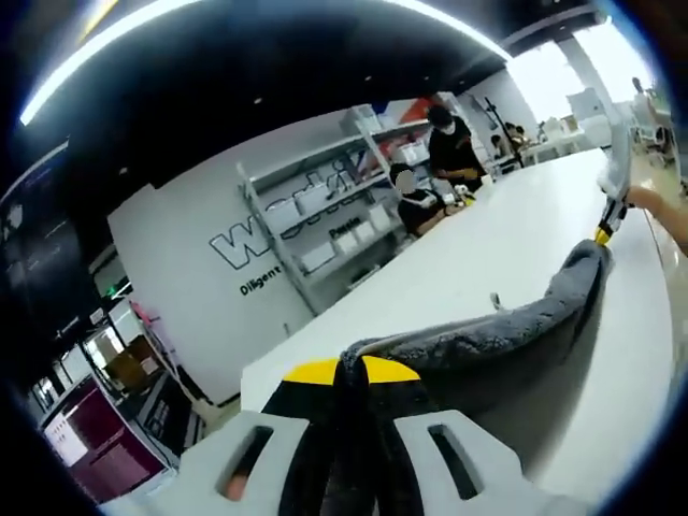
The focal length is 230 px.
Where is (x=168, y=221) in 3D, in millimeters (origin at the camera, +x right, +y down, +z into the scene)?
(-2037, -410, 1975)

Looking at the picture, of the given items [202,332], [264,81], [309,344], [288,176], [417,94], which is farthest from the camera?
[417,94]

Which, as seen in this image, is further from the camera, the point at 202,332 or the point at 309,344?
the point at 202,332

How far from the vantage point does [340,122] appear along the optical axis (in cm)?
283.1

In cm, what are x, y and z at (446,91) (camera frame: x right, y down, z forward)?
(244.6, -411.5, 414.3)

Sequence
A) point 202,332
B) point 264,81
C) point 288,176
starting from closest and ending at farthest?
point 264,81 < point 202,332 < point 288,176

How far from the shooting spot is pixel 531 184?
100.4cm

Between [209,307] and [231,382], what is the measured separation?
2.968 feet

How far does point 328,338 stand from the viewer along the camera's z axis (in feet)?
2.566

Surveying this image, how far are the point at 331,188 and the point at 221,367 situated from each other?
8.634 feet

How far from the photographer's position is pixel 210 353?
6.693ft

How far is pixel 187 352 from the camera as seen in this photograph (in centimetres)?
188.6

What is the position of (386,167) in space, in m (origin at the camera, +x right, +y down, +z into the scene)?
(0.453, -1.068, 2.506)

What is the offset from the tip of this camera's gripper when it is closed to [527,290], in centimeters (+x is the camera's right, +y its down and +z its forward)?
(43.0, 2.7, 29.2)

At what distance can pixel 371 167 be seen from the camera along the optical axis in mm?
3198

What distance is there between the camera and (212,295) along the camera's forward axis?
2180 millimetres

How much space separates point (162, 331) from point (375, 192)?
10.725 ft

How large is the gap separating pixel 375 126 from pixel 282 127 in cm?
128.2

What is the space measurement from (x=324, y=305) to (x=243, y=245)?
1183mm

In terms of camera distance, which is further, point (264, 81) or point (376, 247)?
point (376, 247)

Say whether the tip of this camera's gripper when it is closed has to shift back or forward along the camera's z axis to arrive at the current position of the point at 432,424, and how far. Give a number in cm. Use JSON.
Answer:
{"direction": "back", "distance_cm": 6.1}

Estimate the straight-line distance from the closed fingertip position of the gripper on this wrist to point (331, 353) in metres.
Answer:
0.600

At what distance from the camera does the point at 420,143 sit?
3.016m

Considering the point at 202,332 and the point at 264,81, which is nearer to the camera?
the point at 264,81

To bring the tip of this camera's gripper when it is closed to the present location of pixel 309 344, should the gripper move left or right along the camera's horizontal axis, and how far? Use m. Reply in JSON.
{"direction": "left", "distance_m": 0.143}

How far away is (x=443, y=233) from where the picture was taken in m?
1.146

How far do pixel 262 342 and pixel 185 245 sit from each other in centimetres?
142.5
